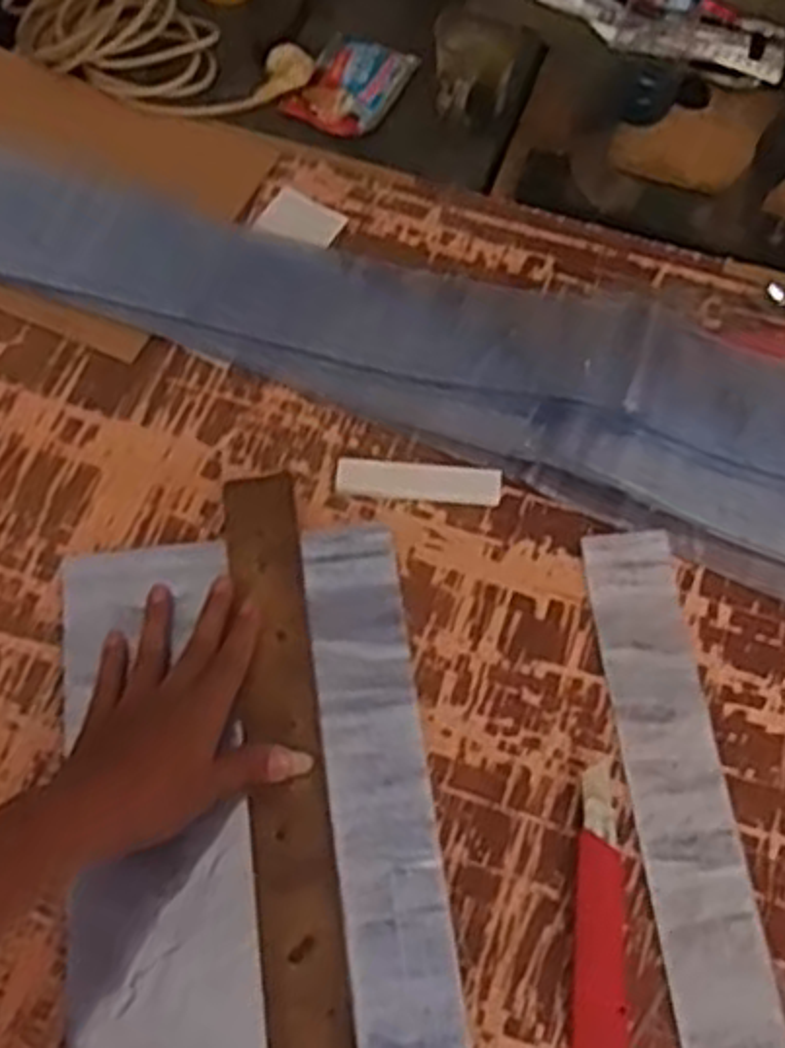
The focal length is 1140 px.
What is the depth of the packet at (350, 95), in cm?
99.4
